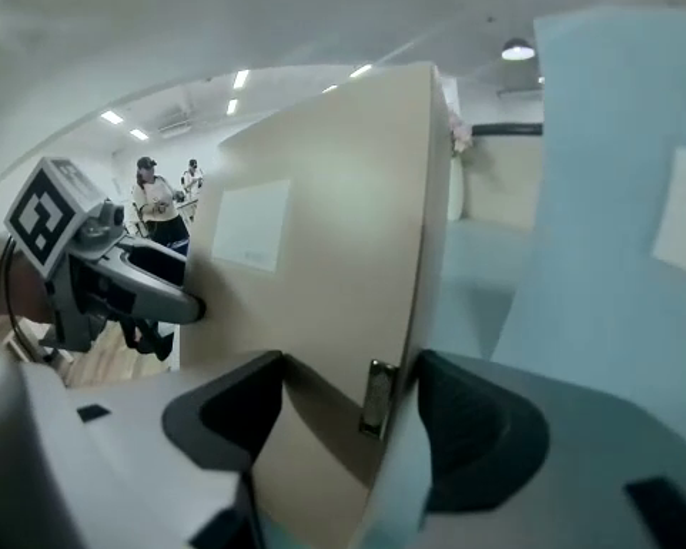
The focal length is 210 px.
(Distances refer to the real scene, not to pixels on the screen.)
Give an estimate of the distance between the spot at (370, 59) and the spot at (188, 303).
~3.712 metres
Tell me how far into the scene the spot at (364, 283) sits, measured from the camera.
~0.090 metres
Does the spot at (370, 59) or the spot at (458, 210) sit farther from the camera?
the spot at (370, 59)
What's the camera depth reading for the spot at (469, 248)?
~0.452 metres
In this image, which is closer: the spot at (415, 134) or the spot at (188, 303)?
the spot at (415, 134)
Distance of the spot at (402, 90) from camera < 0.046 metres? Answer yes or no.
no
